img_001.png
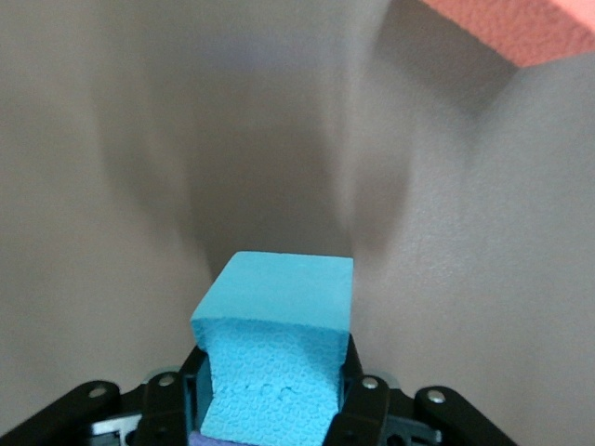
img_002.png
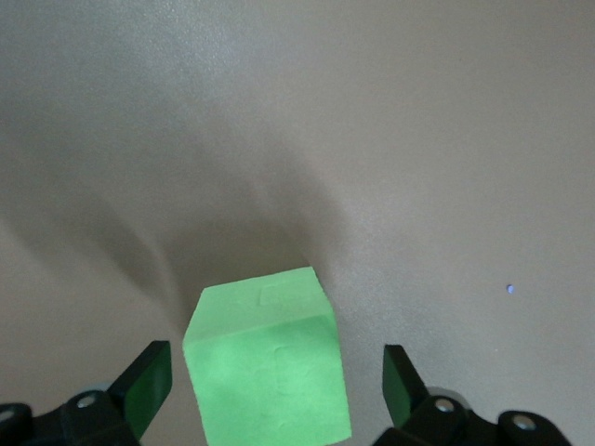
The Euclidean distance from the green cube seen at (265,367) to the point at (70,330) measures 12.1 cm.
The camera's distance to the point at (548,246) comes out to 21.0 cm.
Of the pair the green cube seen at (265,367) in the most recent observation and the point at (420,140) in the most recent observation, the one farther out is the point at (420,140) in the most recent observation.
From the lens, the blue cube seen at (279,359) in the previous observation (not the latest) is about 12.8 cm away.
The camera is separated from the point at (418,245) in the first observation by 16.9 cm.
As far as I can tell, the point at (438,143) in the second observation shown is 19.2 cm from the camera.
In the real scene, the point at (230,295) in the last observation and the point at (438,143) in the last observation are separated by 13.5 cm, point to point.
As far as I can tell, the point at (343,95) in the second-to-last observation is 15.3 cm from the camera.
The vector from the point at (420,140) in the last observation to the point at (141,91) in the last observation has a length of 14.3 cm.
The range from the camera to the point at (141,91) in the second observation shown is 17.3 cm.
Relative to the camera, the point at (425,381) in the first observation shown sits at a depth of 19.2 cm.
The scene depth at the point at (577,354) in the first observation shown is 17.3 cm.
